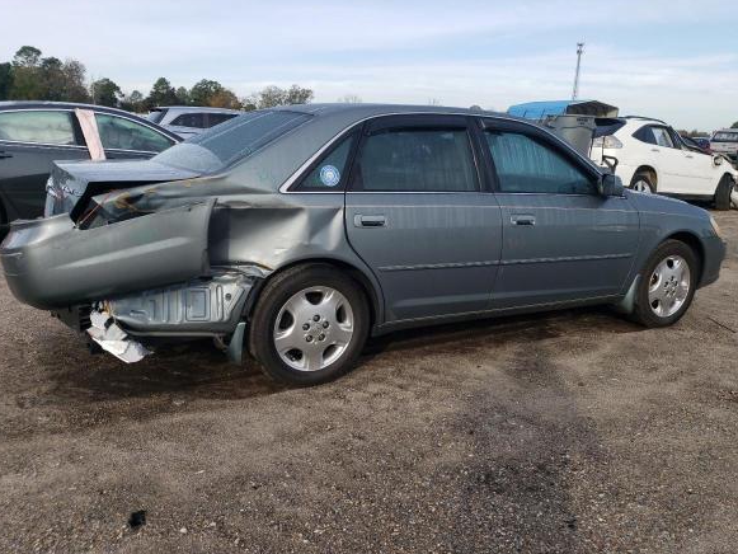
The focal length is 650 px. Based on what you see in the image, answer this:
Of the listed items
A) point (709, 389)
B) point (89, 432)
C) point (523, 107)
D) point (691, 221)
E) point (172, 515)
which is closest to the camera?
point (172, 515)

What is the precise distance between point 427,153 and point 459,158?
24 centimetres

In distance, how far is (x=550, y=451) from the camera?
3.18 metres

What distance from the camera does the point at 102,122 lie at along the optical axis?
748cm

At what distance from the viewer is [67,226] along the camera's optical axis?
10.6 ft

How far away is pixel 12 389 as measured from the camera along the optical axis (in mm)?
3649

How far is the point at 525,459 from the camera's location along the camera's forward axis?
310 centimetres

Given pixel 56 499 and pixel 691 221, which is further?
pixel 691 221

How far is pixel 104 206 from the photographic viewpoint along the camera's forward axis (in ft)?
10.5

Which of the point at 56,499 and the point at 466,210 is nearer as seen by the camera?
the point at 56,499

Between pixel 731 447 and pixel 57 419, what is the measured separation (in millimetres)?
3408

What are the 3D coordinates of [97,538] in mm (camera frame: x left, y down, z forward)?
(996, 956, 2401)

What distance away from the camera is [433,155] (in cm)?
407

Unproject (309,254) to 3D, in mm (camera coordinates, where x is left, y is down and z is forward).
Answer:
(327, -122, 3564)

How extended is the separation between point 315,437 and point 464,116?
90.3 inches

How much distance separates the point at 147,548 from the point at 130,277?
53.0 inches

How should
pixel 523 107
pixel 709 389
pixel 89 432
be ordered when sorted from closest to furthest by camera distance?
pixel 89 432
pixel 709 389
pixel 523 107

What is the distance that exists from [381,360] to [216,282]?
1373 mm

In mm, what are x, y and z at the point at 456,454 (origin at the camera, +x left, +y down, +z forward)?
(-419, 847, 3117)

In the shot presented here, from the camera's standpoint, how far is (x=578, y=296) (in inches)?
187

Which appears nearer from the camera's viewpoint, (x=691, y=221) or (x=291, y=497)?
(x=291, y=497)

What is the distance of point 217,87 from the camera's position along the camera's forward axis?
68691 mm

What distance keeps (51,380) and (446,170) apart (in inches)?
105
